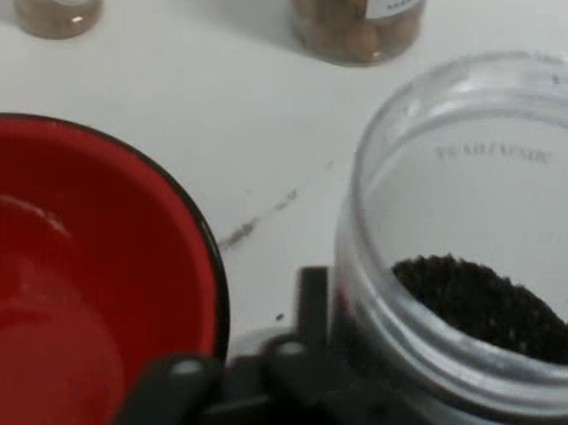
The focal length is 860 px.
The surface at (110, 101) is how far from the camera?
37.4 centimetres.
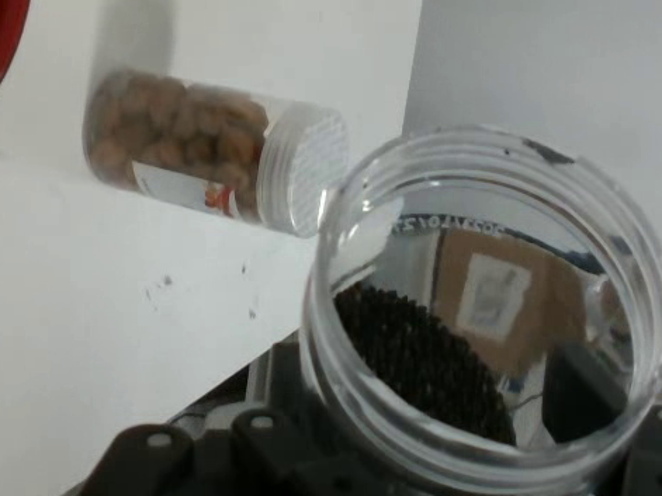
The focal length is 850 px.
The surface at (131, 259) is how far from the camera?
48.9 centimetres.
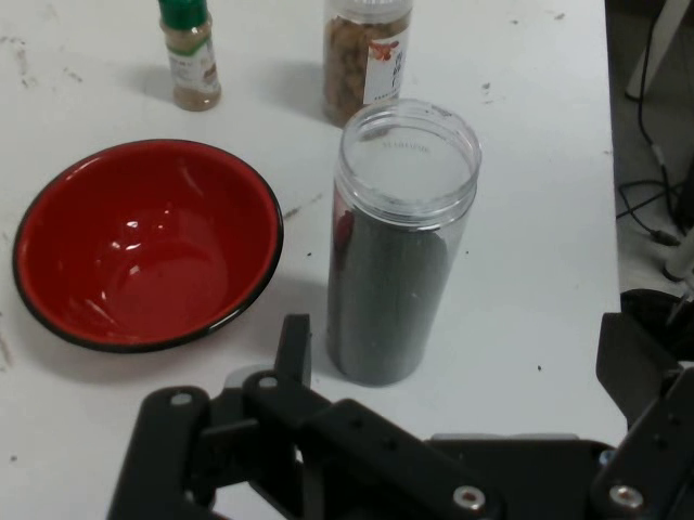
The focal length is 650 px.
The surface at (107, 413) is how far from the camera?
39.1 centimetres.
